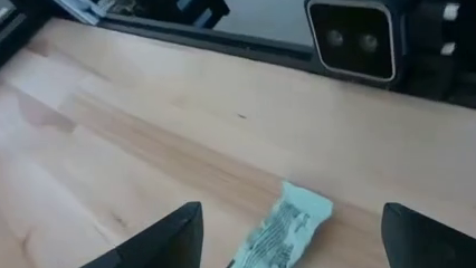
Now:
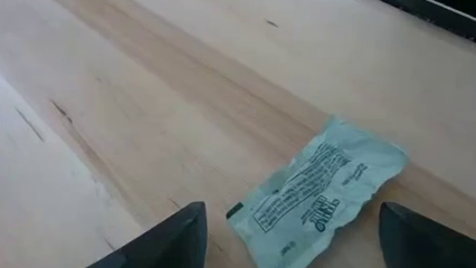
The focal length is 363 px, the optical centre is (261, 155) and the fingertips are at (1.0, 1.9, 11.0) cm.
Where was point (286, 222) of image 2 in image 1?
[259, 267]
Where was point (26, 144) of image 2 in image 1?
[98, 247]
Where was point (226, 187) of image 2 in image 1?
[224, 249]
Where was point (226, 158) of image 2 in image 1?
[222, 228]
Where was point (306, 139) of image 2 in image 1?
[273, 202]
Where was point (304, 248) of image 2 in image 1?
out of view
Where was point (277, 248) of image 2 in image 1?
out of view
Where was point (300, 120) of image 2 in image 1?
[268, 188]
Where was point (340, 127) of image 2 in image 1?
[292, 190]
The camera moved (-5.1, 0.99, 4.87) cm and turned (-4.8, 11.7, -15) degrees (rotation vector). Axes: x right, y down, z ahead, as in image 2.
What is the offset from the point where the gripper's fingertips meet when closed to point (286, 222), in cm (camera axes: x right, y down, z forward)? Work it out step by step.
Same point in image 1: (259, 267)
Lens distortion: small
Without the rotation = (259, 267) rotated by (4.8, -11.7, 15) degrees = (160, 223)
Disparity in x = 160 - 286 = -126 px
Pixels from centre = 160 - 261 = -101 px
Depth = (focal length * move right - pixels from centre * move ahead) / disparity = (363 * (-5.1) - (-101) * 4.87) / (-126) = (-1851.3 - (-491.87)) / (-126) = -1359.43 / (-126) = 10.8 cm
Right of the camera = (x - centre x) * depth / focal length = (286 - 261) * 10.8 / 363 = 0.7 cm
Down from the camera = (y - centre y) * depth / focal length = (222 - 155) * 10.8 / 363 = 2.0 cm
From the fingertips = (right, down, depth) - fingertips = (0.7, 2.0, 10.8) - (1.0, 1.9, 11.0) = (-0.3, 0.1, -0.2) cm
Would the fingertips close on that exact spot? yes
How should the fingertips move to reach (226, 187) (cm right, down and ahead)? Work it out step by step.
Same point in image 1: (224, 249)
Lens distortion: small
Without the rotation = (224, 249) rotated by (4.8, -11.7, 15) degrees = (128, 198)
Disparity in x = 128 - 226 = -98 px
Pixels from centre = 128 - 261 = -133 px
Depth = (focal length * move right - pixels from centre * move ahead) / disparity = (363 * (-5.1) - (-133) * 4.87) / (-98) = (-1851.3 - (-647.71)) / (-98) = -1203.59 / (-98) = 12.3 cm
Right of the camera = (x - centre x) * depth / focal length = (226 - 261) * 12.3 / 363 = -1.2 cm
Down from the camera = (y - centre y) * depth / focal length = (187 - 155) * 12.3 / 363 = 1.1 cm
From the fingertips = (right, down, depth) - fingertips = (-1.2, 1.1, 12.3) - (1.0, 1.9, 11.0) = (-2.2, -0.8, 1.3) cm
Would the fingertips close on that exact spot? maybe
